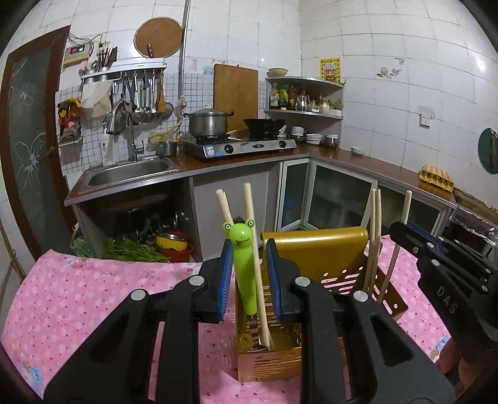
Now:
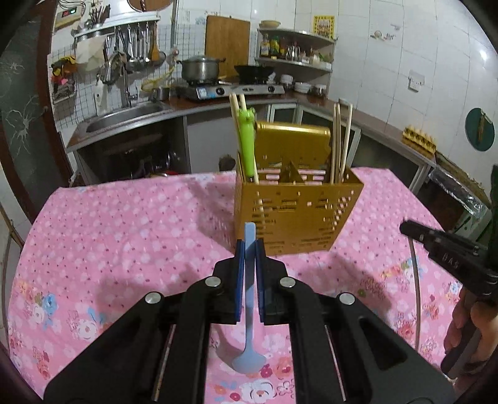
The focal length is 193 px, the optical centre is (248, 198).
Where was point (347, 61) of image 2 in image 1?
[356, 105]
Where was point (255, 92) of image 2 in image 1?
[266, 148]
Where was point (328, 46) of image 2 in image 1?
[336, 91]
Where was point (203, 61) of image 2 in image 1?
[210, 115]
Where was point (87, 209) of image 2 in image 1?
[73, 289]
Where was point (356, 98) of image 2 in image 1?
[369, 145]
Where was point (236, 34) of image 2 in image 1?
[244, 84]
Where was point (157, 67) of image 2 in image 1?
[165, 119]
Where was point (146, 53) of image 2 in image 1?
[153, 104]
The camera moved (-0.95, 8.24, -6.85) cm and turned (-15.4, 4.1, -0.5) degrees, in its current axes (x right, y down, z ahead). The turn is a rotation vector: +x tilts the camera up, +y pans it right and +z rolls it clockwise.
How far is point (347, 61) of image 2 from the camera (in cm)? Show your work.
Same point in image 1: (356, 105)
Lens distortion: too large to triangulate
Depth ~ 126.5 cm
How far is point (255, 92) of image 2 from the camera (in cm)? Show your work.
Same point in image 1: (266, 148)
Lens distortion: too large to triangulate
Depth ~ 111.8 cm
